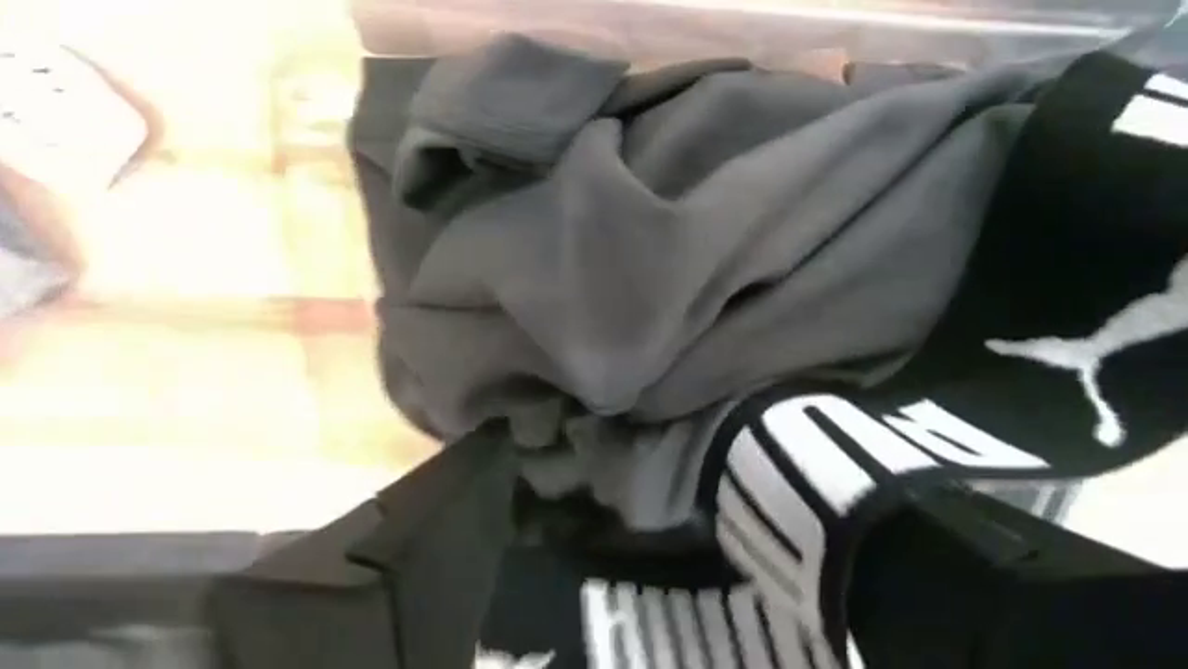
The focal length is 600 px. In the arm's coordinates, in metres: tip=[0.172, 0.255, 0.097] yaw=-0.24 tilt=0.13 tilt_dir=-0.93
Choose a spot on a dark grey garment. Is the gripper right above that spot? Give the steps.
Dark grey garment: at (674, 240)
Where the gripper would land: (636, 348)
Gap right in the picture ≈ 0.010 m
Gap up in the picture ≈ 0.024 m
Picture right, in the arm's axes = (cos(yaw), sin(yaw)) = (cos(-0.24), sin(-0.24)) = (0.971, -0.238)
Picture up, in the arm's axes = (-sin(yaw), cos(yaw)) = (0.238, 0.971)
Move = gap right · picture right + gap up · picture up = 0.010 · (0.971, -0.238) + 0.024 · (0.238, 0.971) = (0.015, 0.021) m
Target = tip + move = (0.172, 0.255) + (0.015, 0.021) = (0.187, 0.276) m
Distance to move = √(0.015² + 0.021²) = 0.026 m
Lined up (within 0.02 m)? 0.026 ≥ 0.02, so no
